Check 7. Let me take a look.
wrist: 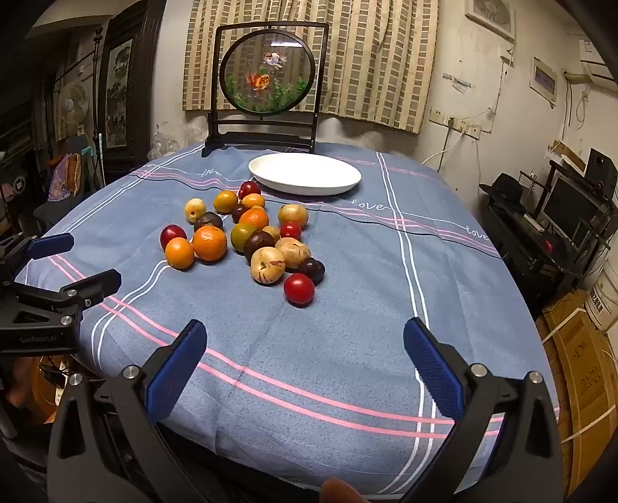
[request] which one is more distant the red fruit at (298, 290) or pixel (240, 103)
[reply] pixel (240, 103)
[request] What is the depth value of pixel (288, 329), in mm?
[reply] 215
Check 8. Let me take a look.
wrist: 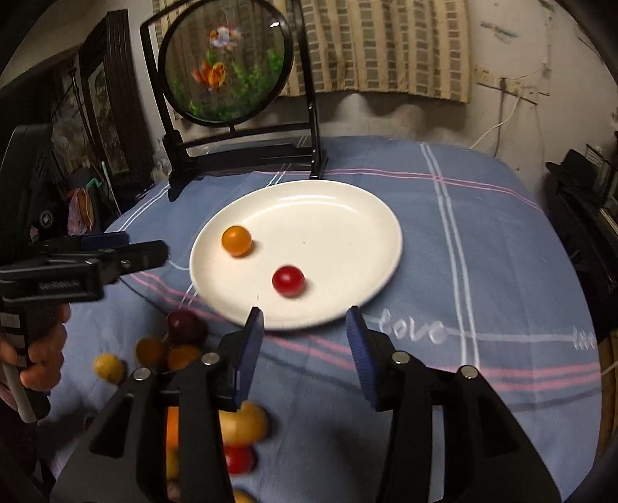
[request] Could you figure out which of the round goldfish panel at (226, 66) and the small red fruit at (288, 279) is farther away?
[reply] round goldfish panel
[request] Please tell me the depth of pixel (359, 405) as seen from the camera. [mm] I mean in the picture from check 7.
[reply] 154
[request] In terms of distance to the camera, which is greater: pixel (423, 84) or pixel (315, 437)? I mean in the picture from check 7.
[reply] pixel (423, 84)
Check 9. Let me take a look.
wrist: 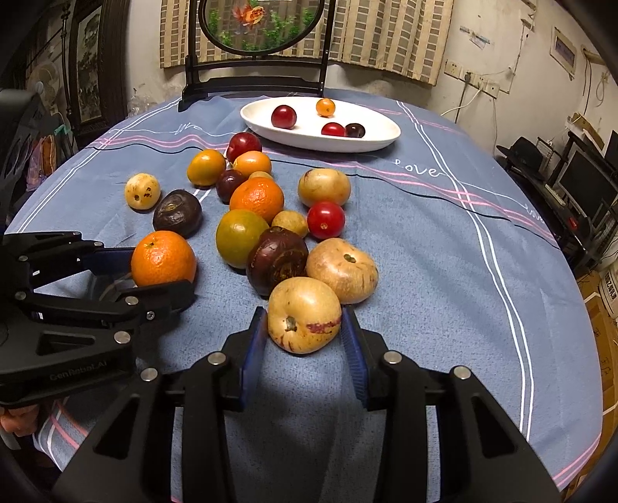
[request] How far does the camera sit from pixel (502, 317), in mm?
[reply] 141
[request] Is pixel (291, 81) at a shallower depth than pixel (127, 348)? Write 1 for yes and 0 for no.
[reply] 0
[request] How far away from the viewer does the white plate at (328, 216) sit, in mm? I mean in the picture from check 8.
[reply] 332
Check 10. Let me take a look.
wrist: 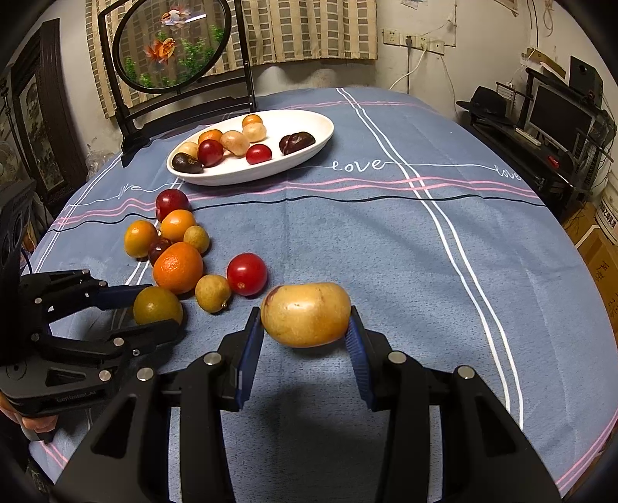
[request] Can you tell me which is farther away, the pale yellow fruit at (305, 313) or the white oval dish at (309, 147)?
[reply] white oval dish
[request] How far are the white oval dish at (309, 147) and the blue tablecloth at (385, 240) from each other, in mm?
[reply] 141
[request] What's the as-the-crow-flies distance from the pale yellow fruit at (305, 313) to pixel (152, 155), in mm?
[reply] 497
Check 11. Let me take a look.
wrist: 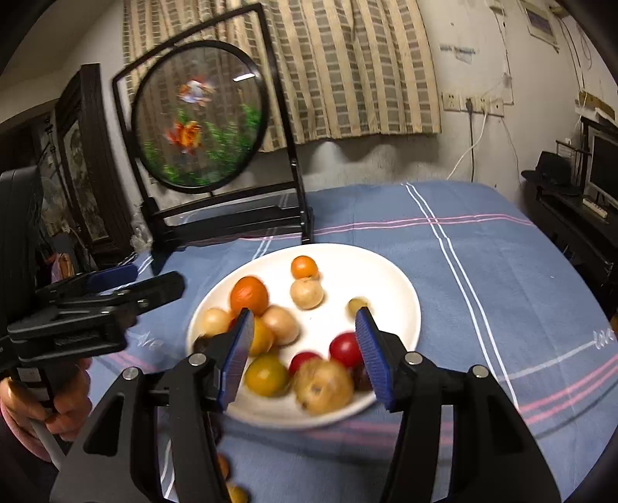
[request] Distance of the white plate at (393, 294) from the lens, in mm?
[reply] 247
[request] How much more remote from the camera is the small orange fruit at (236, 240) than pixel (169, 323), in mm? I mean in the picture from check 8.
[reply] 79
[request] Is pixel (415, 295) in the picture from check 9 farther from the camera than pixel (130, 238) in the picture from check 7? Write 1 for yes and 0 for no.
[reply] 0
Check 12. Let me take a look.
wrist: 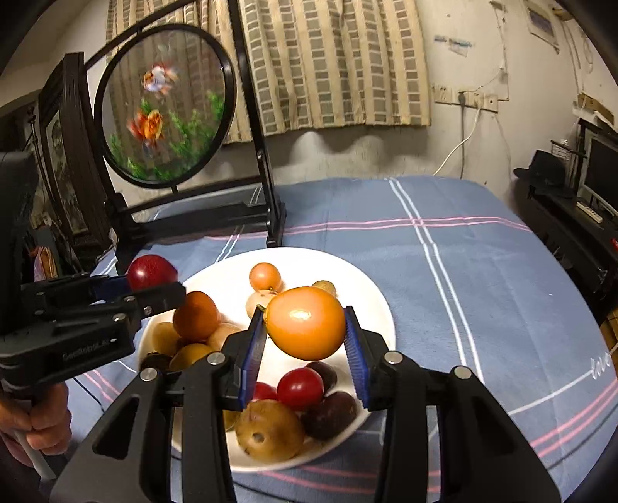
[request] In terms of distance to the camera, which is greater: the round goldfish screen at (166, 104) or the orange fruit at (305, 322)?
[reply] round goldfish screen
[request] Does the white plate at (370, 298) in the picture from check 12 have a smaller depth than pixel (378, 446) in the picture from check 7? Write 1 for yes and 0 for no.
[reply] 0
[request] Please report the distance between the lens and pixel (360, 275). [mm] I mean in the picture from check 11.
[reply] 294
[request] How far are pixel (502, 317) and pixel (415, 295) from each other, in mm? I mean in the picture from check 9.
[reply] 91
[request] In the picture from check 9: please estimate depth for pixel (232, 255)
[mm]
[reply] 146
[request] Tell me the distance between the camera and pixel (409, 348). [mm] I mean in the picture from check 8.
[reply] 185
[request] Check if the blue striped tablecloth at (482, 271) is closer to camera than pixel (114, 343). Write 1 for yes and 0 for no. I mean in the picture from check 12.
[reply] 0
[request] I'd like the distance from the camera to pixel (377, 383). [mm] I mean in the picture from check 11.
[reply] 78
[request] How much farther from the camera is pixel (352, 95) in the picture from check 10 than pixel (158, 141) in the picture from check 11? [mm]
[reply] 122
